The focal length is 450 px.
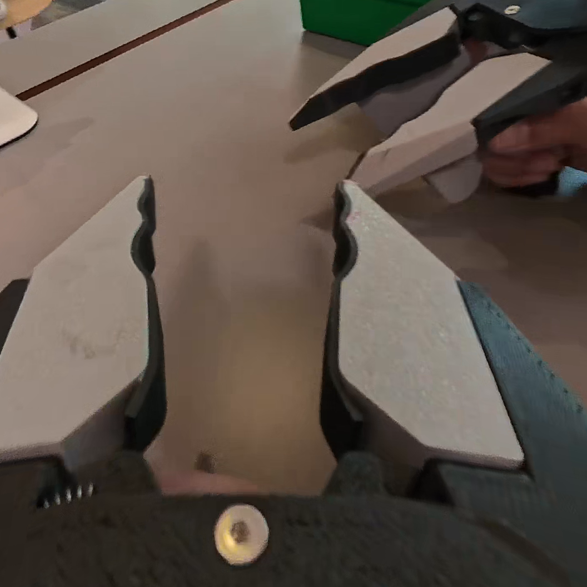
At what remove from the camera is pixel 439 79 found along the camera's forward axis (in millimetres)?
244

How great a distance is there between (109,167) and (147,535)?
1.064 feet

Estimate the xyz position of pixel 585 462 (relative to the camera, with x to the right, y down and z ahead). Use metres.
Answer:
(0.039, 0.022, 0.070)

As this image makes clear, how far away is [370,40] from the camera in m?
0.416

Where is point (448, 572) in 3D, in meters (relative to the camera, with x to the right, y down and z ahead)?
(0.016, 0.028, 0.054)

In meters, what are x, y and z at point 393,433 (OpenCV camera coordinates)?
(0.014, 0.019, 0.071)

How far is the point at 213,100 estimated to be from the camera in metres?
0.379

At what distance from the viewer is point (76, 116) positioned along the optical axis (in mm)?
372

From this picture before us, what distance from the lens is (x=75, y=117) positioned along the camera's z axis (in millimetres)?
370

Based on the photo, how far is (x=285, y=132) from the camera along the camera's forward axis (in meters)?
0.343

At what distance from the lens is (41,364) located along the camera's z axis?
72 mm

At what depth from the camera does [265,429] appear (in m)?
0.208

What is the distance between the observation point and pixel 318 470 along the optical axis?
19.8 centimetres
